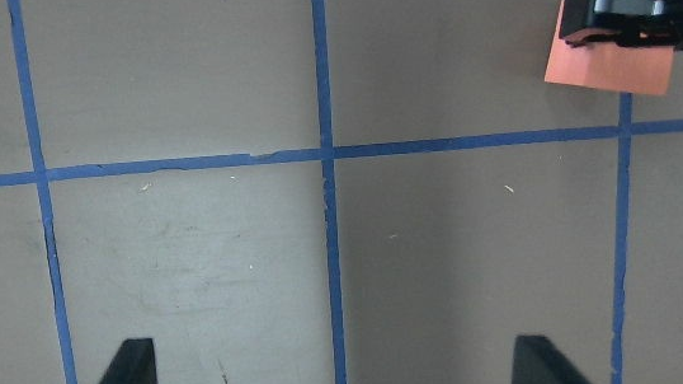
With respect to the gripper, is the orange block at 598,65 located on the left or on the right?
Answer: Right.
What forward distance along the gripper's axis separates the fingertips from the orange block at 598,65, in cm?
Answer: 27.4 centimetres.
